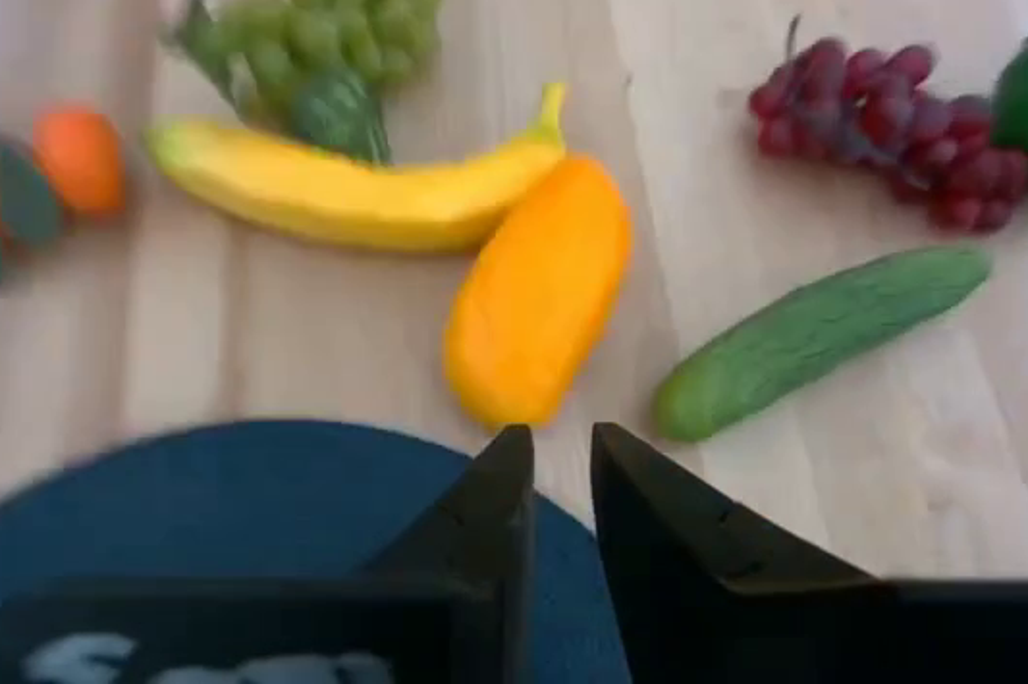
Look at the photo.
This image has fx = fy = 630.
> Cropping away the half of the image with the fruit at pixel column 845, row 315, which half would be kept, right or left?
left
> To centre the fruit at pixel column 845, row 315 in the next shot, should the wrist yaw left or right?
right
